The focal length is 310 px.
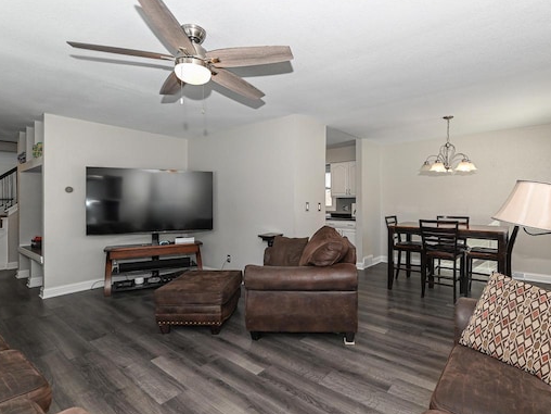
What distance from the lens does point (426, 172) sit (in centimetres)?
566

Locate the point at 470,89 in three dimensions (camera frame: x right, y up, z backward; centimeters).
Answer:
(207, 124, -313)

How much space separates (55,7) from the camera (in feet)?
6.59

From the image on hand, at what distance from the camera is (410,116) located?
420 cm

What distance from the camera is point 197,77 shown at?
6.57ft

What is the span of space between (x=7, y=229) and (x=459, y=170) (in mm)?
8146

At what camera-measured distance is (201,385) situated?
217cm

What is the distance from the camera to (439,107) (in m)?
3.72

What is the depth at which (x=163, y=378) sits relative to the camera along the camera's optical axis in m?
2.28

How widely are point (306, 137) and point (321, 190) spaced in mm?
839

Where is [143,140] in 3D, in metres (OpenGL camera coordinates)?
(-2.20, 1.11, -5.39)

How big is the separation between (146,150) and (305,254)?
3.77m

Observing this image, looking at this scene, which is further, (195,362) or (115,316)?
(115,316)

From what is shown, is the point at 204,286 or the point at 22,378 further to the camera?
the point at 204,286

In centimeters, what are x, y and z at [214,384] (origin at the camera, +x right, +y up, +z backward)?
(-42, -124, -217)

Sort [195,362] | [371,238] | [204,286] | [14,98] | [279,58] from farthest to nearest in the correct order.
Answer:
[371,238]
[14,98]
[204,286]
[195,362]
[279,58]

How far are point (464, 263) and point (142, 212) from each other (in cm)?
469

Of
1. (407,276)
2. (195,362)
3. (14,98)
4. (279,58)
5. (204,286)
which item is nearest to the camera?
(279,58)

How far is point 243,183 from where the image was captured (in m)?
4.89

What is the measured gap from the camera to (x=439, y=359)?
2.35 meters

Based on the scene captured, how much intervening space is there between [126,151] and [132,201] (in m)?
0.97

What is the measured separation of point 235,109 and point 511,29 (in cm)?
293
